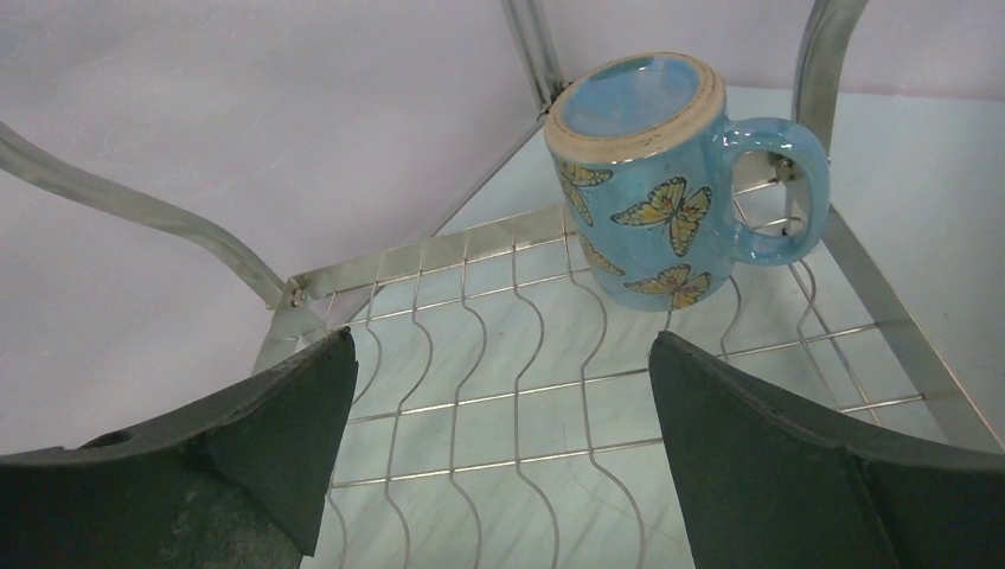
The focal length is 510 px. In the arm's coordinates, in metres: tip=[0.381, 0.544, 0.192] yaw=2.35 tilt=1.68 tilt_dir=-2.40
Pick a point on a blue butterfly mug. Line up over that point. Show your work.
Blue butterfly mug: at (647, 145)
Going straight down, the gripper lands at: (602, 508)
Gap right in the picture ≈ 0.059 m
Gap up in the picture ≈ 0.101 m
Picture right, in the arm's axes = (cos(yaw), sin(yaw)) = (cos(2.35), sin(2.35)) = (-0.703, 0.711)
Picture up, in the arm's axes = (-sin(yaw), cos(yaw)) = (-0.711, -0.703)
Move = gap right × picture right + gap up × picture up = 0.059 × (-0.703, 0.711) + 0.101 × (-0.711, -0.703) = (-0.113, -0.029) m
Goal = tip + move = (0.381, 0.544) + (-0.113, -0.029) = (0.268, 0.515) m
Length of the move = √((-0.113)² + (-0.029)²) = 0.117 m
Lined up to begin with (within 0.02 m)? 0.117 ≥ 0.02, so no
